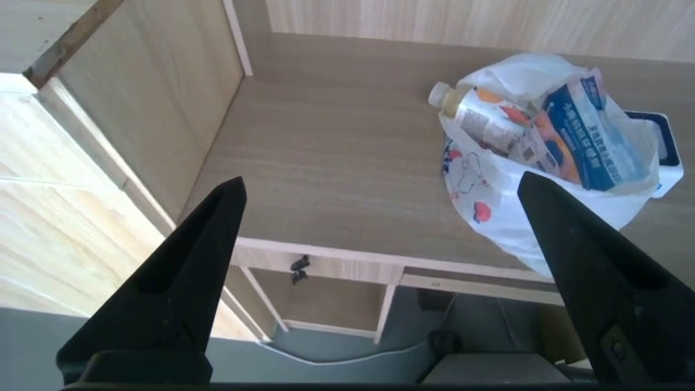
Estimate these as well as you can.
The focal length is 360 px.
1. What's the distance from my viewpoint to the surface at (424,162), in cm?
53.8 cm
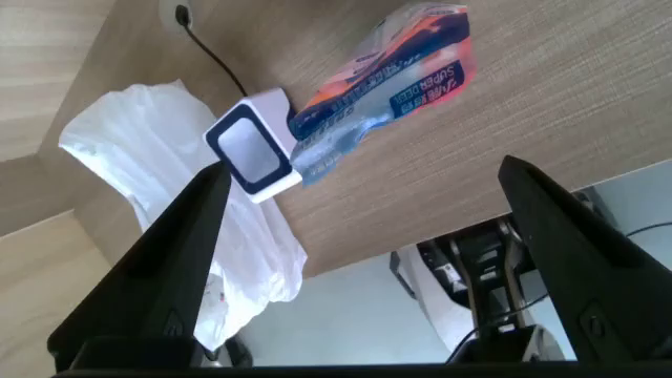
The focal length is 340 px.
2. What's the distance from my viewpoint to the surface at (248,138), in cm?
37.6 cm
